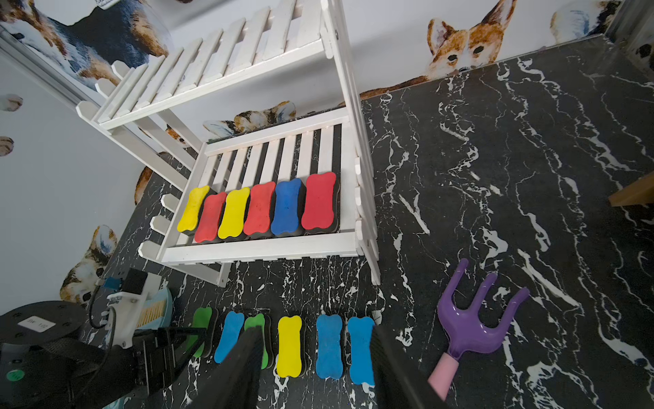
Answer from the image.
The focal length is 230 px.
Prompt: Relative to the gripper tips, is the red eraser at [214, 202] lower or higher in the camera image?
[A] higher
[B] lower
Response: [A] higher

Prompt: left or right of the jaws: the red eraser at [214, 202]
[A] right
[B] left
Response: [B] left

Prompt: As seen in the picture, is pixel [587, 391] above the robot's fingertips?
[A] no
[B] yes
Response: [A] no

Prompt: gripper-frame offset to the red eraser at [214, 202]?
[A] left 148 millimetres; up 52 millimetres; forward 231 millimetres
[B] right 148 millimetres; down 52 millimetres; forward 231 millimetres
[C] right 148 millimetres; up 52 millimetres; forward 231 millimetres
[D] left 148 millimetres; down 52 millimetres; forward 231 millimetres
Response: [D] left 148 millimetres; down 52 millimetres; forward 231 millimetres

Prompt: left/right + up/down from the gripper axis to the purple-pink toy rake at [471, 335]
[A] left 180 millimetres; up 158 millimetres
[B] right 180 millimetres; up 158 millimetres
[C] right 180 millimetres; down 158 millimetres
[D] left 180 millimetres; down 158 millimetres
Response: [C] right 180 millimetres; down 158 millimetres

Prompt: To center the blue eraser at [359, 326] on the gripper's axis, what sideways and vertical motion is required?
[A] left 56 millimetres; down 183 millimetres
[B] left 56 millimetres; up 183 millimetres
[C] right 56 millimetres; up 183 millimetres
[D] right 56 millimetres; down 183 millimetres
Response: [D] right 56 millimetres; down 183 millimetres

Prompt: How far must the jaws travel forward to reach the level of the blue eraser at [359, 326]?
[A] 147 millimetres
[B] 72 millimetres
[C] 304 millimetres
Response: [A] 147 millimetres

